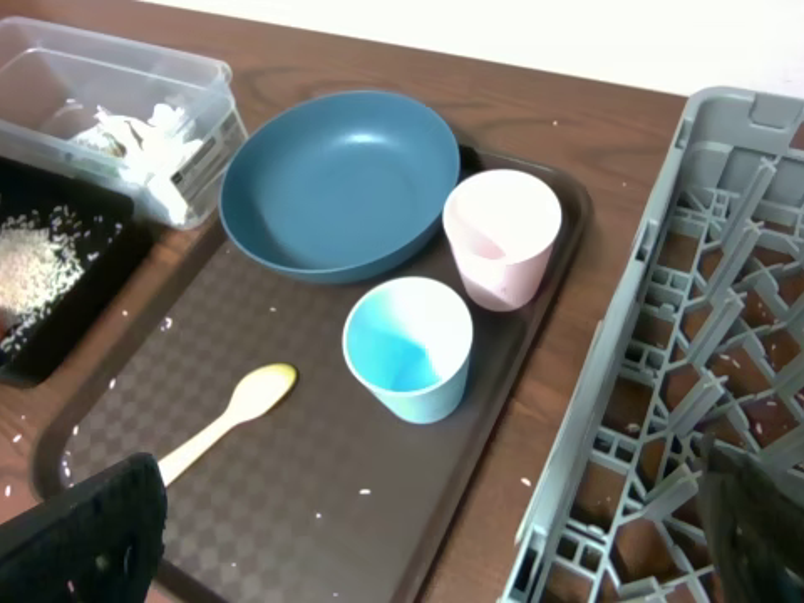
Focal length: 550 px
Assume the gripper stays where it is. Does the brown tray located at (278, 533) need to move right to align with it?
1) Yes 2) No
1)
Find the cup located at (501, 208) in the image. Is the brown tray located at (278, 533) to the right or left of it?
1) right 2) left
2)
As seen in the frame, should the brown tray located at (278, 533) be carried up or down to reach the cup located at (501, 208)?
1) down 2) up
2)
